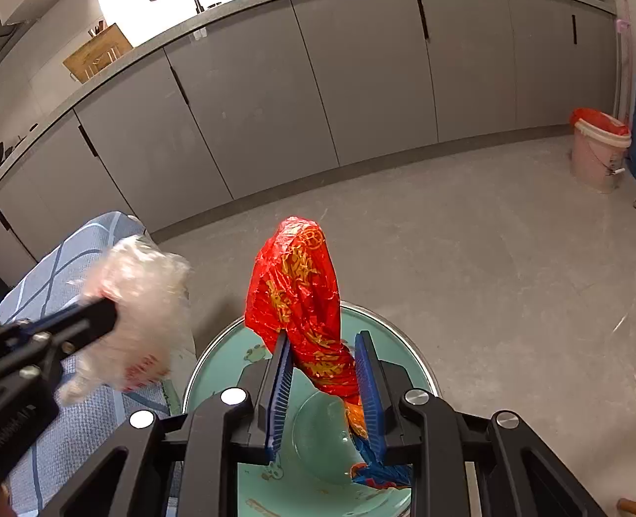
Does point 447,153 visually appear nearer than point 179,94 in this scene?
No

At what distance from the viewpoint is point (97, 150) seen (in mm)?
880

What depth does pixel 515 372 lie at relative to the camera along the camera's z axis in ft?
1.694

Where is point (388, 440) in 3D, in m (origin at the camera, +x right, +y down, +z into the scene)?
(0.017, 0.045, 0.065)

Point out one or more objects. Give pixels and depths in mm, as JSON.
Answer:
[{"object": "teal bin", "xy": [217, 375], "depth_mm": 269}]

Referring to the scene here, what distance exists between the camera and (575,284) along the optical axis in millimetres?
595

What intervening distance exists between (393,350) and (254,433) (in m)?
0.185

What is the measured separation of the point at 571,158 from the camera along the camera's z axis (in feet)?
2.779

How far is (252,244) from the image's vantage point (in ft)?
3.457

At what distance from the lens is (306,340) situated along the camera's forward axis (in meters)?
0.115

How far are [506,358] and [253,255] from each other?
80.9cm

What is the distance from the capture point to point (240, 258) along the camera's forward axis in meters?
1.016

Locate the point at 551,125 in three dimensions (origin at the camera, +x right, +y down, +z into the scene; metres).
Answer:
(1.087, -0.630, 1.017)

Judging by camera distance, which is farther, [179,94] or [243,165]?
[243,165]

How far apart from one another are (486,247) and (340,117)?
636 mm

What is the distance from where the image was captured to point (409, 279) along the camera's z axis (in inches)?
30.46

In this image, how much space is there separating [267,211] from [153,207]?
47.6 centimetres

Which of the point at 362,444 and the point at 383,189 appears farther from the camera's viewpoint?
the point at 383,189
